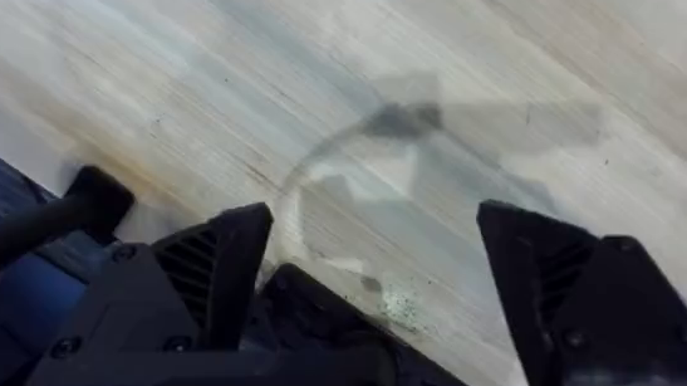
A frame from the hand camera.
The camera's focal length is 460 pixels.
Q: distance between the spot at pixel x=442, y=151 and the spot at pixel x=599, y=214 (inches)?
Answer:
Close to 5.1 inches.
Next, the distance between the spot at pixel x=212, y=137 and the spot at pixel x=24, y=250. Measure in inches.
Answer:
Around 5.4 inches.
How far is the spot at pixel x=584, y=150 from the spot at pixel x=357, y=249 (inches)?
Answer:
Roughly 7.4 inches in a straight line.
Range to the spot at pixel x=357, y=249 (inches)?
Answer:
It's roughly 14.4 inches from the lens.
Quick one: depth of the spot at pixel x=599, y=214 (inches)?
Answer:
Approximately 13.3 inches.
Depth to the spot at pixel x=285, y=136, please. Measure in inches.
Answer:
About 13.8 inches.
